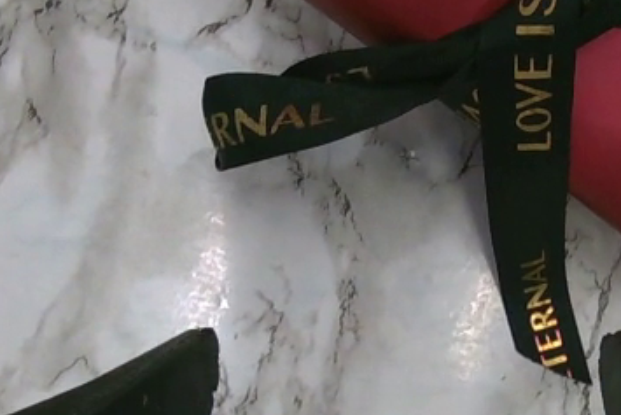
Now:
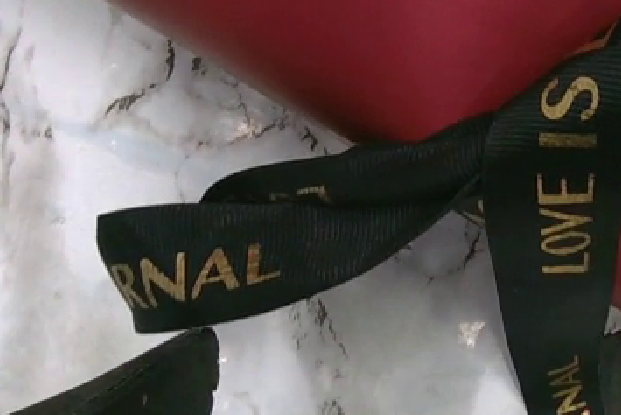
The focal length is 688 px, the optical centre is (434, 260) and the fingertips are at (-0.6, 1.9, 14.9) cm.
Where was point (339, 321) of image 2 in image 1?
[359, 213]
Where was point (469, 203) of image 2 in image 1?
[467, 92]
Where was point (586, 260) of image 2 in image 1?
[549, 138]
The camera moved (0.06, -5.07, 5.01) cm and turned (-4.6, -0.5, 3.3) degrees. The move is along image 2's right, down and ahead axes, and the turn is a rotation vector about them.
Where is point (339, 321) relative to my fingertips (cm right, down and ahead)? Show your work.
Same point in image 1: (359, 213)
Lens distortion: small
Corrected for the turn = (359, 213) rotated by (4.6, 0.5, -3.3) degrees = (360, 161)
Parallax in y = 161 - 321 = -160 px
Pixels from centre = 161 - 260 = -99 px
Depth = (focal length * move down - pixels from centre * move ahead) / parallax = (688 * (-5.07) - (-99) * 5.01) / (-160) = (-3488.16 - (-495.99)) / (-160) = -2992.17 / (-160) = 18.7 cm
Right of the camera = (x - centre x) * depth / focal length = (339 - 434) * 18.7 / 688 = -2.6 cm
Down from the camera = (y - centre y) * depth / focal length = (321 - 260) * 18.7 / 688 = 1.7 cm
Offset = (right, down, depth) - fingertips = (-2.6, 1.7, 18.7) - (-0.6, 1.9, 14.9) = (-2.0, -0.2, 3.8) cm
Would closing now pinch that exact spot? no
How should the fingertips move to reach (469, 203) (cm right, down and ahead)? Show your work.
Same point in image 1: (467, 92)
Lens distortion: small
Corrected for the turn = (467, 92) rotated by (4.6, 0.5, -3.3) degrees = (462, 30)
Parallax in y = 30 - 203 = -173 px
Pixels from centre = 30 - 260 = -230 px
Depth = (focal length * move down - pixels from centre * move ahead) / parallax = (688 * (-5.07) - (-230) * 5.01) / (-173) = (-3488.16 - (-1152.3)) / (-173) = -2335.86 / (-173) = 13.5 cm
Right of the camera = (x - centre x) * depth / focal length = (469 - 434) * 13.5 / 688 = 0.7 cm
Down from the camera = (y - centre y) * depth / focal length = (203 - 260) * 13.5 / 688 = -1.1 cm
Offset = (right, down, depth) - fingertips = (0.7, -1.1, 13.5) - (-0.6, 1.9, 14.9) = (1.3, -3.0, -1.4) cm
Would closing now pinch that exact spot? no
